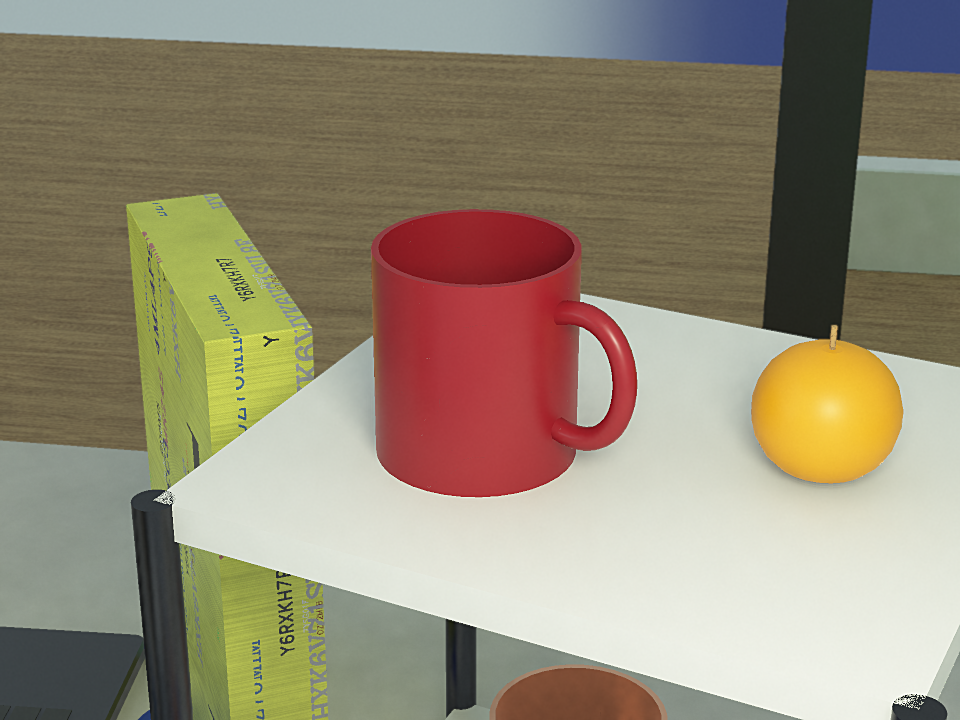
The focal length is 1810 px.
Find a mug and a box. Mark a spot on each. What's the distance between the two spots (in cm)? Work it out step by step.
Mug: at (485, 353), depth ≈ 72.2 cm
Box: at (195, 405), depth ≈ 91.4 cm
Offset across the image ≈ 14.8 cm
Depth offset = 91.4 − 72.2 = 19.2 cm
Total distance = √(offset across the image² + depth offset²) = √(14.8² + 19.2²) = 24.2 cm
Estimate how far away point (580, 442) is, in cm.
74.3
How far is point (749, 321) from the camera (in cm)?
358.0
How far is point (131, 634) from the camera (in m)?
1.163
